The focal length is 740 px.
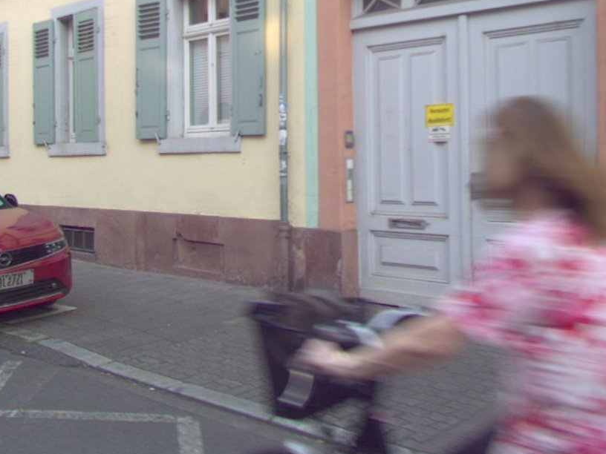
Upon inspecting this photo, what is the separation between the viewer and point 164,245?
9.01m

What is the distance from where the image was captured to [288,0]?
292 inches

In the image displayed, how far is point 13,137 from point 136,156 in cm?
328

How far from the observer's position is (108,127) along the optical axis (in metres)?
9.71

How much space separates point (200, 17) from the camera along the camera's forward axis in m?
9.18

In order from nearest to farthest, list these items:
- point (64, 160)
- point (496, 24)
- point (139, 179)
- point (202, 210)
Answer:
point (496, 24) < point (202, 210) < point (139, 179) < point (64, 160)

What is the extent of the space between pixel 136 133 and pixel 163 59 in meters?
1.00

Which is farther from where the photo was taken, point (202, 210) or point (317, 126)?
point (202, 210)

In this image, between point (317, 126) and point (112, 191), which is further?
point (112, 191)

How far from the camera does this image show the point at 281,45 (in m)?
7.53

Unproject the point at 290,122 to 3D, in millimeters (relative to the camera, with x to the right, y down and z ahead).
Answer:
(-141, -1035, 7513)

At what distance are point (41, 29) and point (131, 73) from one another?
7.44 feet

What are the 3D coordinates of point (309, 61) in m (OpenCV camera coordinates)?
(0.06, -1.61, 7.31)

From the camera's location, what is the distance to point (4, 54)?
11.5 metres

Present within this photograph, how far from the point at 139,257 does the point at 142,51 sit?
2.49 metres

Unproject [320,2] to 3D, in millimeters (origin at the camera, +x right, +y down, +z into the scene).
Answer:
(169, -2154, 7147)

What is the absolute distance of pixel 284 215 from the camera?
24.7 ft

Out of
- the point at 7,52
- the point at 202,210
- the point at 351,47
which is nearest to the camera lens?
the point at 351,47

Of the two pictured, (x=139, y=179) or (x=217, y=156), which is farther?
(x=139, y=179)

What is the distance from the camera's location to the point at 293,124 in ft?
24.6

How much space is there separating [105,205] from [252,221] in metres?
2.81

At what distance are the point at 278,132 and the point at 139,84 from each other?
2.41 metres

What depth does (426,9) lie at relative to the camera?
21.6 ft
